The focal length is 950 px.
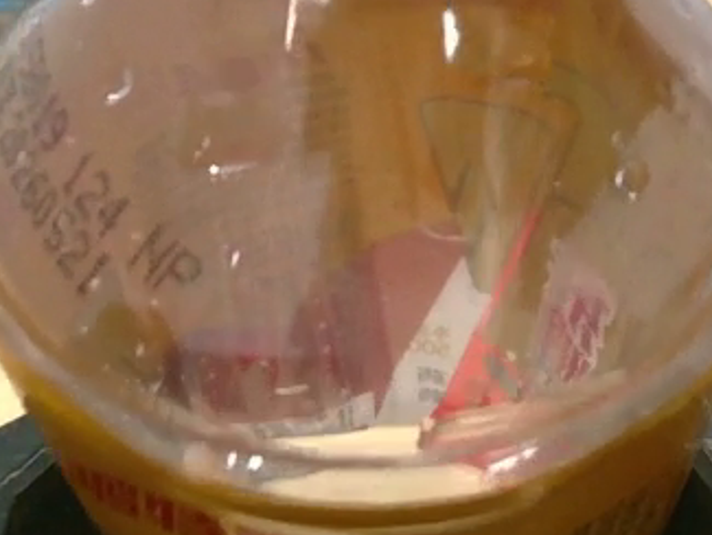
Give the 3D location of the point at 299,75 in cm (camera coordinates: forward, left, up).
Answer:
(6.3, 0.4, 1.3)

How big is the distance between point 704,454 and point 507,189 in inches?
1.83

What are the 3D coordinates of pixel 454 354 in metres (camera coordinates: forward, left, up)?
(0.065, -0.007, -0.006)

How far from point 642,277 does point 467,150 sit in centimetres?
1.6

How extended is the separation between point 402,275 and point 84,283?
0.02m

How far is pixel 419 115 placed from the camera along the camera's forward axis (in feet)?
0.21

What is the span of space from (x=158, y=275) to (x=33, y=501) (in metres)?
0.04

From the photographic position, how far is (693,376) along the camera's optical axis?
0.07 metres

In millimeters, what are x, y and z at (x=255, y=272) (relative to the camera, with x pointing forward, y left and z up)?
(65, 7, 0)

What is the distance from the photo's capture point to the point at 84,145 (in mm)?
65

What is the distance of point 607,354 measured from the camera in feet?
0.22

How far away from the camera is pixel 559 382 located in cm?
6.6

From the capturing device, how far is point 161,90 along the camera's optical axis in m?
0.06

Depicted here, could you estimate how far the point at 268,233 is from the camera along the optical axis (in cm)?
6.4

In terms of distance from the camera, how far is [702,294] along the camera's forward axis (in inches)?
2.74

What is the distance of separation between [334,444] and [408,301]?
0.01m

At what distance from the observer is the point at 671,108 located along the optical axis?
2.78 inches
